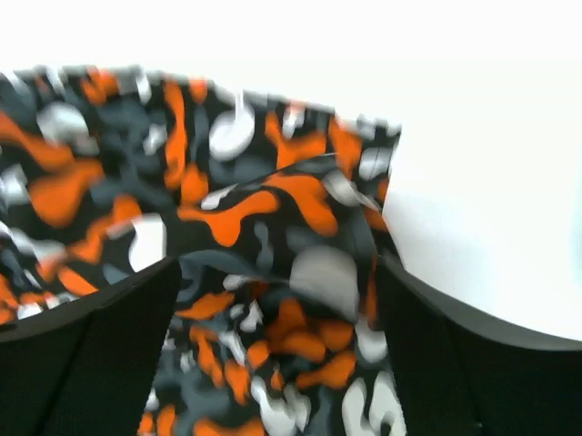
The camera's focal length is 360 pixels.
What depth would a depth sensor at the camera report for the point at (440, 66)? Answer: Depth: 0.258 m.
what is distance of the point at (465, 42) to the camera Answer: That's 0.252 m.
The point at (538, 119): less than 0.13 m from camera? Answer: No.
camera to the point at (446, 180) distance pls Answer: Roughly 0.274 m.
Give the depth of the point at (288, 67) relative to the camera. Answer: 0.272 m or so.
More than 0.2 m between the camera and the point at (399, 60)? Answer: Yes.
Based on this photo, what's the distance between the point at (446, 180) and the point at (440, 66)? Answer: It comes to 0.083 m.
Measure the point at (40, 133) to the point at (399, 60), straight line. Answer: Roughly 0.279 m in a straight line.
